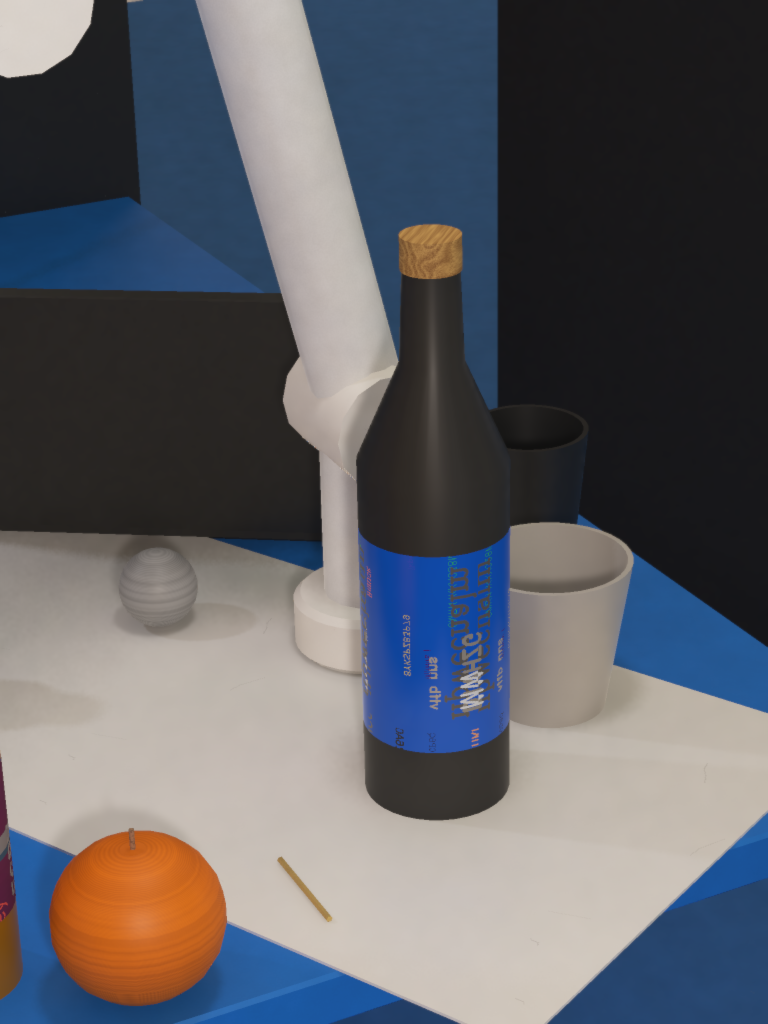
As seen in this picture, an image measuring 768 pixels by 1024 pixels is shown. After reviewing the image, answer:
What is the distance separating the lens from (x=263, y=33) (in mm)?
1149

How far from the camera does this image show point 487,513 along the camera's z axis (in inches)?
43.78

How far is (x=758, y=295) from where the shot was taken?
2.485 meters

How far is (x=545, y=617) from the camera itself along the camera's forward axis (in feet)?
3.986

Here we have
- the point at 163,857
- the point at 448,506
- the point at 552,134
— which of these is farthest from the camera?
the point at 552,134

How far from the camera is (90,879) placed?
101.5 cm

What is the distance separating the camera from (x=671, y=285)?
2.637 meters

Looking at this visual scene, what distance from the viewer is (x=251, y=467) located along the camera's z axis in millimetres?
1433

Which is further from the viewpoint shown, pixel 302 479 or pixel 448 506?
pixel 302 479

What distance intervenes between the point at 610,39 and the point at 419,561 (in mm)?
1650

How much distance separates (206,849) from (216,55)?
40.2 cm

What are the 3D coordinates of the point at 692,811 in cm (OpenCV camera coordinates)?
(15.8, 15.4, 117.7)

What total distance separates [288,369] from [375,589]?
0.880 ft

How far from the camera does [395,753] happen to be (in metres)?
1.166

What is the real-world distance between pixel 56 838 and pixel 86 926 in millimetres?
164

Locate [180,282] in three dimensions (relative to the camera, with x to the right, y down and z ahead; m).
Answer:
(-0.172, -0.194, 1.941)
